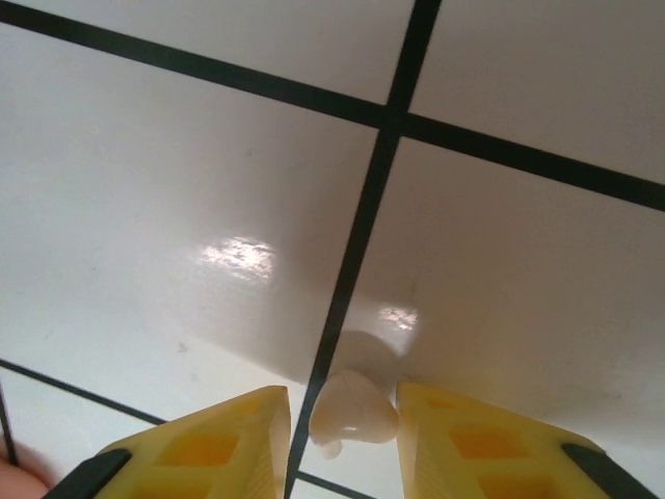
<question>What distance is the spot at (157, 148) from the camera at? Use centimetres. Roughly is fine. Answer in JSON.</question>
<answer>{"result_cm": 8}</answer>
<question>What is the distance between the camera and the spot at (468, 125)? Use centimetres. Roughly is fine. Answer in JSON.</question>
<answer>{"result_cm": 7}</answer>
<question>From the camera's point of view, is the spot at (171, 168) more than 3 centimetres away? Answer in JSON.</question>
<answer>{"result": true}</answer>
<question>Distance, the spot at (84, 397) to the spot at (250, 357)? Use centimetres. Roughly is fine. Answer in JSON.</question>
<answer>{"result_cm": 6}</answer>
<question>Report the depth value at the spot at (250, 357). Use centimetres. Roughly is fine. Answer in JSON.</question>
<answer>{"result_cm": 10}</answer>
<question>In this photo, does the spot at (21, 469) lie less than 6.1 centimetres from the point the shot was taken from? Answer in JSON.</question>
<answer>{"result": false}</answer>
